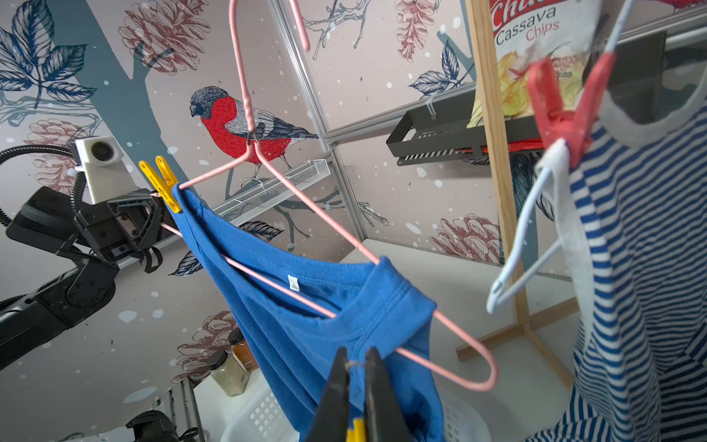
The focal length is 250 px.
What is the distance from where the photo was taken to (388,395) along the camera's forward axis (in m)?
0.072

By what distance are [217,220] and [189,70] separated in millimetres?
648

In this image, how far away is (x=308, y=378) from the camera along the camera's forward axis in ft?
1.012

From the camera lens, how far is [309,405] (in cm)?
32.6

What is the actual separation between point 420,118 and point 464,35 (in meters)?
0.169

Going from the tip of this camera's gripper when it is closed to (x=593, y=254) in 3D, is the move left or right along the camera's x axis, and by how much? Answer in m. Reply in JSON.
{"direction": "right", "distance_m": 0.136}

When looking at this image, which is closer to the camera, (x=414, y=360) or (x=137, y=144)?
(x=414, y=360)

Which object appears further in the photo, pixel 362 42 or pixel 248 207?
pixel 248 207

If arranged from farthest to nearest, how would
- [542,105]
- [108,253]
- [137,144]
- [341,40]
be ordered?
1. [341,40]
2. [137,144]
3. [108,253]
4. [542,105]

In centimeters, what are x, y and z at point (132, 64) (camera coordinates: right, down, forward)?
(-54.3, -35.0, 60.5)

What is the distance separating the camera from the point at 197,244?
0.904ft

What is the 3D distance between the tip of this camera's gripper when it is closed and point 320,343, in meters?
0.145

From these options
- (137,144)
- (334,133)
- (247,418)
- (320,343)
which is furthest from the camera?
(334,133)

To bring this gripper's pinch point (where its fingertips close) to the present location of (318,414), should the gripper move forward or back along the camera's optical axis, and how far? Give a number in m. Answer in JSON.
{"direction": "back", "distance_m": 0.029}

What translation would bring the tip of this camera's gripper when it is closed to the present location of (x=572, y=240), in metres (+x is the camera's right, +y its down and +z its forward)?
(0.127, -0.039, 0.050)

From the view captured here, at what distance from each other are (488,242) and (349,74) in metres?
0.613

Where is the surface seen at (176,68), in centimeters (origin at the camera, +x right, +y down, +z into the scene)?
(-47.4, -37.1, 65.8)

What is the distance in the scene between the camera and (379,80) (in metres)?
0.698

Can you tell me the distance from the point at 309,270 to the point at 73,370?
78.1 cm

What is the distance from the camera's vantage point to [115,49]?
1.914 ft

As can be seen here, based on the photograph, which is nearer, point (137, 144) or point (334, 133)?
point (137, 144)

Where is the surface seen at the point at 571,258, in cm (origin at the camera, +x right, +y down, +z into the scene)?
(13.4, 2.3, 15.3)

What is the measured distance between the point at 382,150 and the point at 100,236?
0.691m

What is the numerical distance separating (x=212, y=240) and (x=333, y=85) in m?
0.702

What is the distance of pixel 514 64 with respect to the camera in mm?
389

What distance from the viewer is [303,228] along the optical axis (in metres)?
0.932

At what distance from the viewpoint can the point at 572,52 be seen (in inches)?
13.01
